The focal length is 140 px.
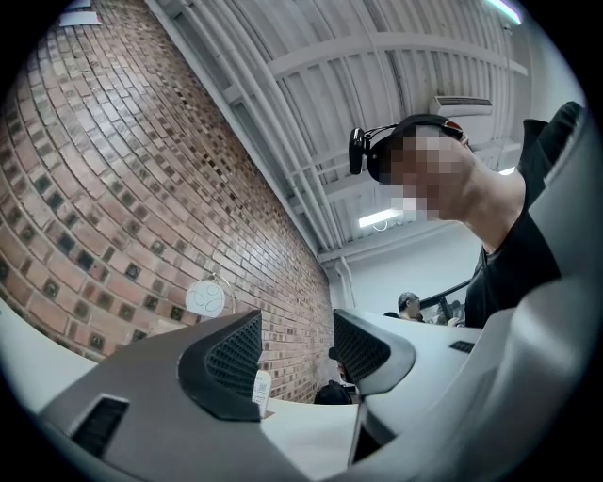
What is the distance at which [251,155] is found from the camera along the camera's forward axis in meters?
1.274

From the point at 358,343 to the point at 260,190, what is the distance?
138.6 cm

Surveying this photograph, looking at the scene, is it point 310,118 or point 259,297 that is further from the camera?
point 310,118

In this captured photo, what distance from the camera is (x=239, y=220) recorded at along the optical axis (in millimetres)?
884

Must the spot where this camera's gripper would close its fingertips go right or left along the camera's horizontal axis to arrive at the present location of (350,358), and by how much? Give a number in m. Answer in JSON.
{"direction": "right", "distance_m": 0.024}

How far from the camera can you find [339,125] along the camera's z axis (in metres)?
1.504

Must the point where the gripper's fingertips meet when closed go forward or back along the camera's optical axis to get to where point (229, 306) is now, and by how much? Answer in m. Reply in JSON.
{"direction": "forward", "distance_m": 0.502}

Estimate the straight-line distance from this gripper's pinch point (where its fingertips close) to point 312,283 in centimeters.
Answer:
202.6

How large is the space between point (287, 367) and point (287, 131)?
2.284m

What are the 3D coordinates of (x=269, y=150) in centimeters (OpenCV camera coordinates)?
(-38.5, -119.3, 172.8)

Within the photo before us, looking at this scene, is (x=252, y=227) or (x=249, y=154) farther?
(x=249, y=154)

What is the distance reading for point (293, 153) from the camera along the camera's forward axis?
1.389 m

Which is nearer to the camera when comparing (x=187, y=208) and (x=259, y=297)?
(x=187, y=208)

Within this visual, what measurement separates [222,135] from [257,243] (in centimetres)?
90.2

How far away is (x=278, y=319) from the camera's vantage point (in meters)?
0.959

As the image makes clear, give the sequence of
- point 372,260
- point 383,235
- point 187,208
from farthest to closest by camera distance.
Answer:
point 372,260
point 383,235
point 187,208

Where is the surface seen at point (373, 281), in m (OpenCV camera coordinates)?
(1.594, 0.929, 2.766)

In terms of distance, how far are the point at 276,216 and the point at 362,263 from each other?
2.452 m

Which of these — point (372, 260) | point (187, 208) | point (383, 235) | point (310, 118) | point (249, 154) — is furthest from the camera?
point (372, 260)

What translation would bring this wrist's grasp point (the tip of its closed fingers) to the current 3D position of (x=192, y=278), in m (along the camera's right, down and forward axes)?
(-0.431, 0.106, 0.374)

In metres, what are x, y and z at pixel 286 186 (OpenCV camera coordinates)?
(-0.184, -0.814, 2.170)

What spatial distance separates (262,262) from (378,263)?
2834mm

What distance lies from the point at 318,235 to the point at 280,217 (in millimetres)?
1048

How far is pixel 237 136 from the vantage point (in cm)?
111.4

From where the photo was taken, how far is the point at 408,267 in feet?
8.517

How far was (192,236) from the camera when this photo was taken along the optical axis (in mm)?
536

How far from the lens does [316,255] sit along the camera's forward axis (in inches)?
109.00
